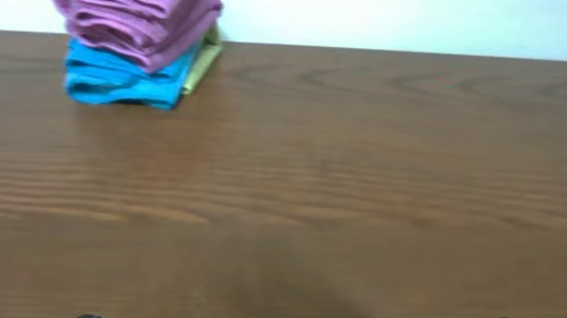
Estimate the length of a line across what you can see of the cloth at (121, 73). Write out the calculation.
True size ≈ 11.8 cm
Edge pixels: (66, 72), (186, 76)
Size in the image = √((186 - 66)² + (76 - 72)²) = 120 px
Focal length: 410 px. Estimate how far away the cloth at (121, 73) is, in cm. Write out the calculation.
Distance = focal length · true size / size in the image = 410 · 11.8 / 120 = 40.3 cm
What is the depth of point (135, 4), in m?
0.37
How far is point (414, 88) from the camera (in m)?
0.51
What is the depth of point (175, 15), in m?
0.41
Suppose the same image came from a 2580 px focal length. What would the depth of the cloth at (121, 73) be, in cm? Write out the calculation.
Distance = focal length · true size / size in the image = 2580 · 11.8 / 120 = 253.7 cm
